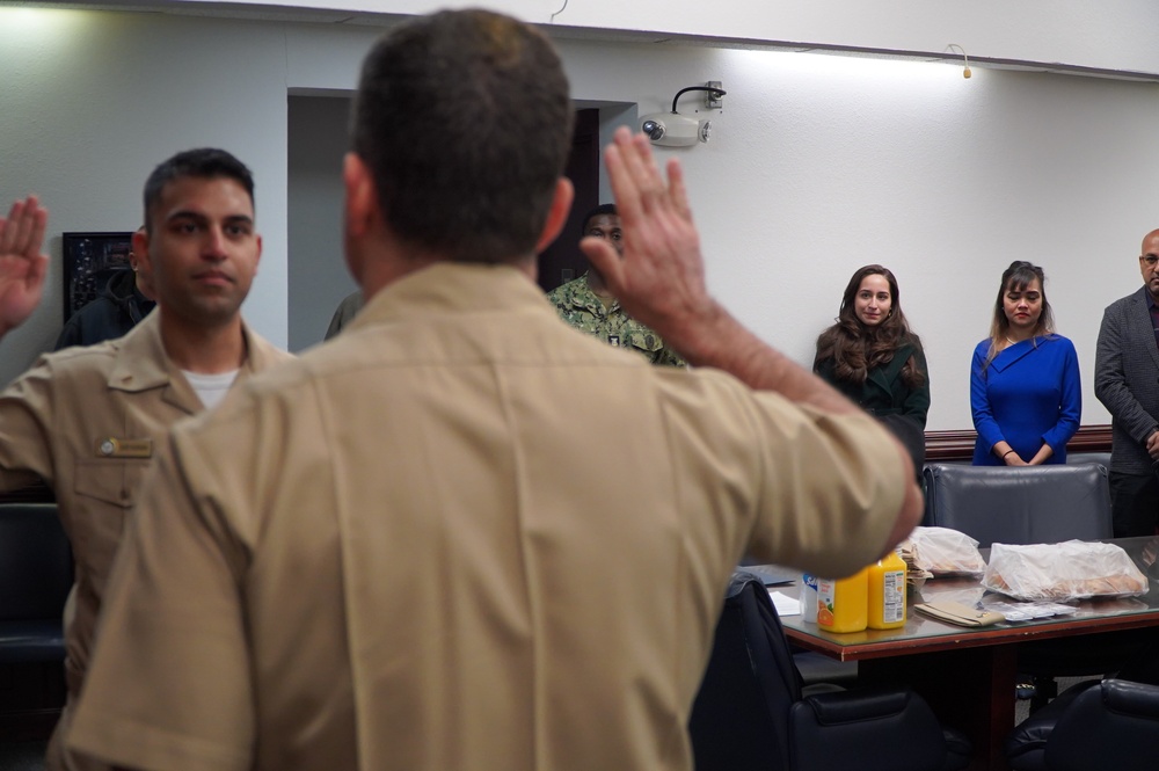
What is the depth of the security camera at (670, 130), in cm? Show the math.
Edges: (641, 130), (708, 130)
Physical span ≈ 30.0 cm
Span in pixels = 708 − 641 = 67 px
Focal length ≈ 1270 px
Depth = focal length × physical span ÷ span in pixels = 1270 × 30.0 ÷ 67 = 568.7 cm
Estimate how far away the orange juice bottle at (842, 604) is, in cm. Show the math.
Edges: (867, 567), (821, 629)
Physical span ≈ 17.8 cm
Span in pixels = √((867 − 821)² + (629 − 567)²) = 77 px
Depth = focal length × physical span ÷ span in pixels = 1270 × 17.8 ÷ 77 = 293.6 cm
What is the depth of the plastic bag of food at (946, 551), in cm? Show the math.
Edges: (897, 551), (980, 553)
Physical span ≈ 23.4 cm
Span in pixels = √((980 − 897)² + (553 − 551)²) = 83 px
Depth = focal length × physical span ÷ span in pixels = 1270 × 23.4 ÷ 83 = 358.0 cm
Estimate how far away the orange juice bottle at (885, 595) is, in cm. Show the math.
Edges: (894, 550), (893, 628)
Physical span ≈ 18.2 cm
Span in pixels = √((894 − 893)² + (628 − 550)²) = 78 px
Depth = focal length × physical span ÷ span in pixels = 1270 × 18.2 ÷ 78 = 296.3 cm
